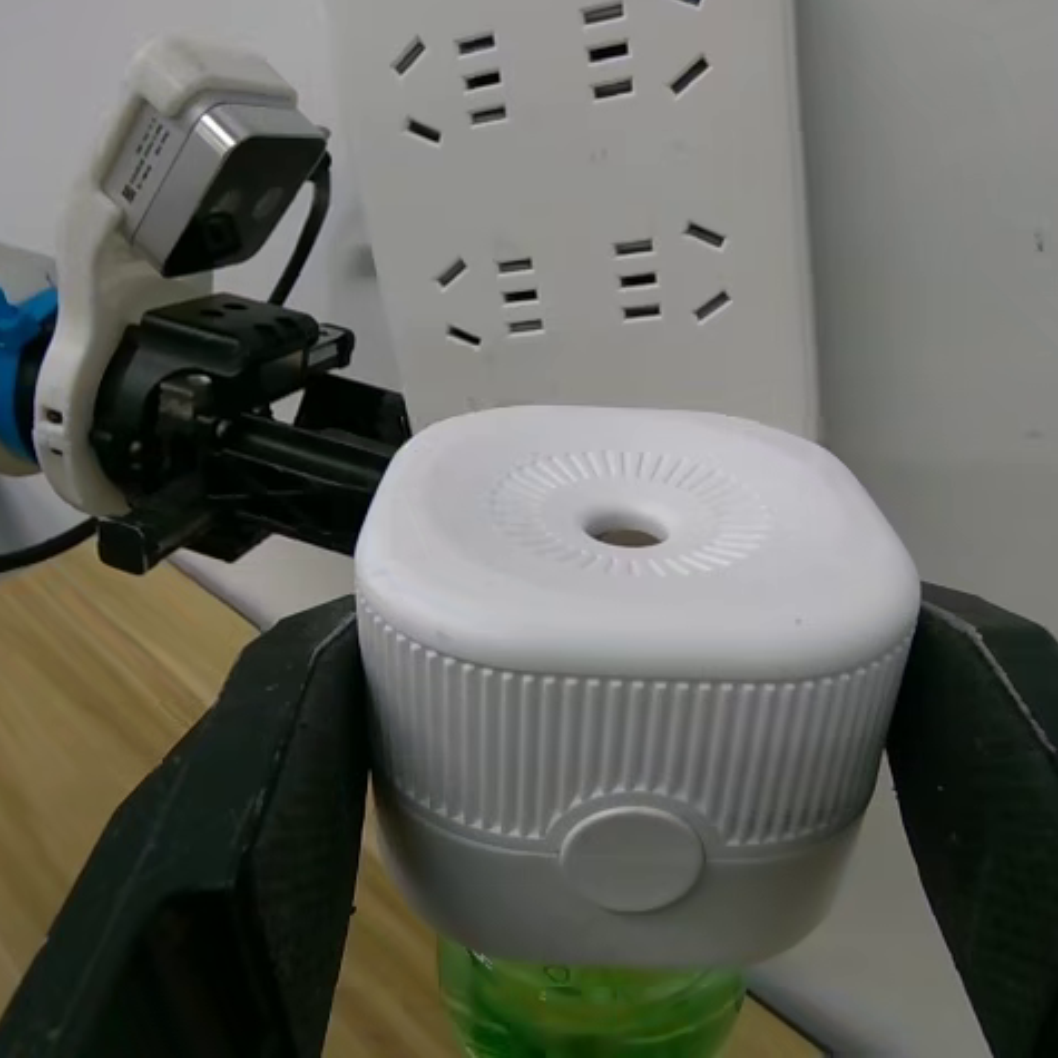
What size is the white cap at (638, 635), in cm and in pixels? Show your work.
Physical span ≈ 6.7 cm
Edge pixels: (638, 410), (638, 963)
Apparent span = 963 - 410 = 553 px
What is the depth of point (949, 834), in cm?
7.9
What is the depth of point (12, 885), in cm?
40.0
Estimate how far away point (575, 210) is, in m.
0.161
